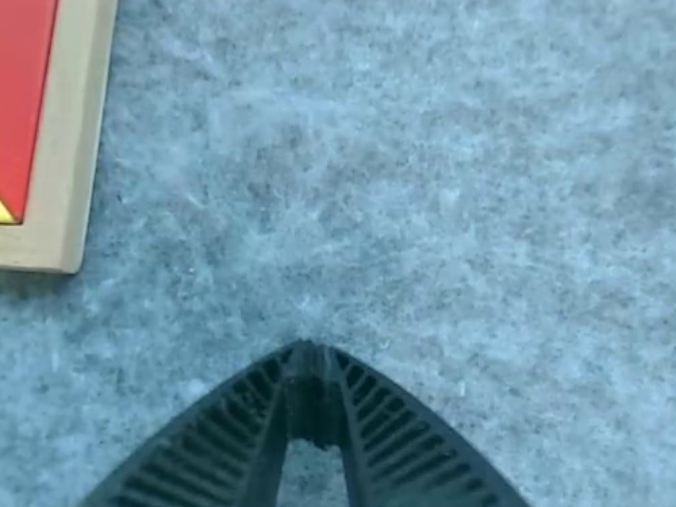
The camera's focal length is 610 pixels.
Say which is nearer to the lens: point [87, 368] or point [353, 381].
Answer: Point [353, 381]
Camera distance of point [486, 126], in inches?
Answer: ~5 in
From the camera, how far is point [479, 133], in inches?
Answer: ~5 in
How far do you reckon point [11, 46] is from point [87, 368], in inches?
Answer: ~3 in
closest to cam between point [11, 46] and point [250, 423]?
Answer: Point [250, 423]
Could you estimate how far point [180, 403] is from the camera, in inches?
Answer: ~5 in
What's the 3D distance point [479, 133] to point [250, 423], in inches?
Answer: ~3 in
